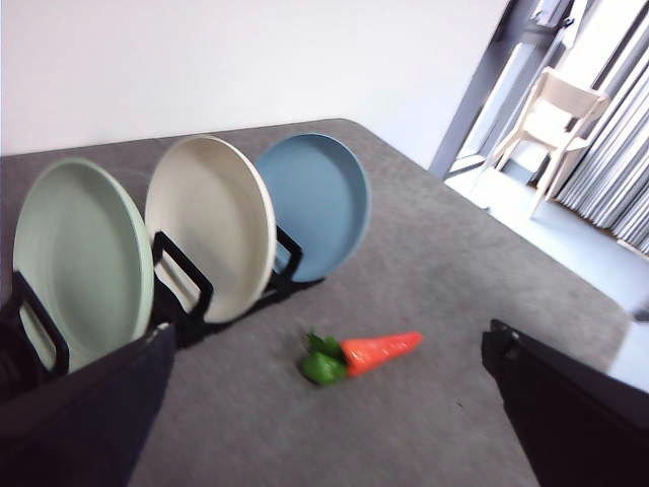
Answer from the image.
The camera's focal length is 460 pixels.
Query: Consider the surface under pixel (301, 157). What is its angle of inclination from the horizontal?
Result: around 62 deg
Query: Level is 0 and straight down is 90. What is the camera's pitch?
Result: around 36 deg
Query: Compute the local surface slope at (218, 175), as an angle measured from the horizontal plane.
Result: around 85 deg
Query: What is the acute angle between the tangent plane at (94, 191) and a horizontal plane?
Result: around 89 deg
